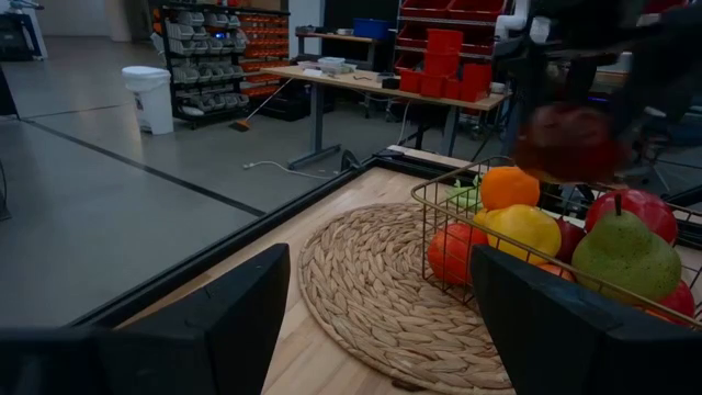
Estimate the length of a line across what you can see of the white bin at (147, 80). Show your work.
Physical size: about 60.5 cm
Edges: (145, 67), (150, 131)
Size in the image = sqrt((150 - 145)^2 + (131 - 67)^2) = 64 px
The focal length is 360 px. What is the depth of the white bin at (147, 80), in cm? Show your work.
Depth = focal length * physical size / size in the image = 360 * 60.5 / 64 = 340.3 cm
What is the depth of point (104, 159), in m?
2.98
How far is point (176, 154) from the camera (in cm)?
319.9
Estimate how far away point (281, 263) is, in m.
0.09
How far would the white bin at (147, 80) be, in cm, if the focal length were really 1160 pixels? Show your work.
Depth = focal length * physical size / size in the image = 1160 * 60.5 / 64 = 1096.6 cm
